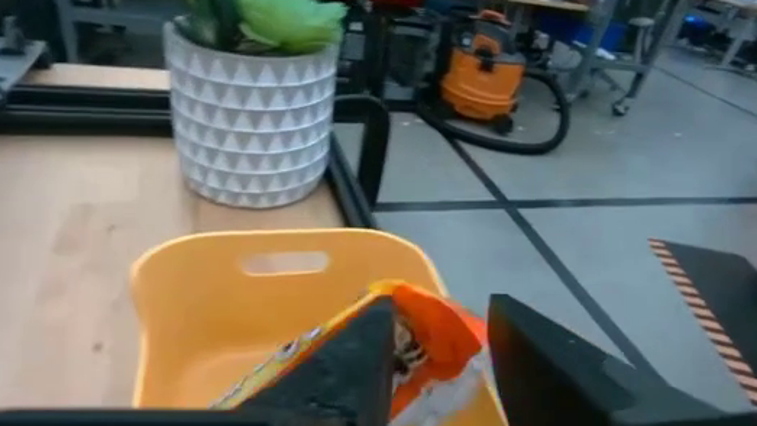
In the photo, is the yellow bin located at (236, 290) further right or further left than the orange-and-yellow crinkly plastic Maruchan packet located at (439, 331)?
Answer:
left
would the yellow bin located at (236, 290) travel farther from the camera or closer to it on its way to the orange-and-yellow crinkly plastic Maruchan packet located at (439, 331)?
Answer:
closer
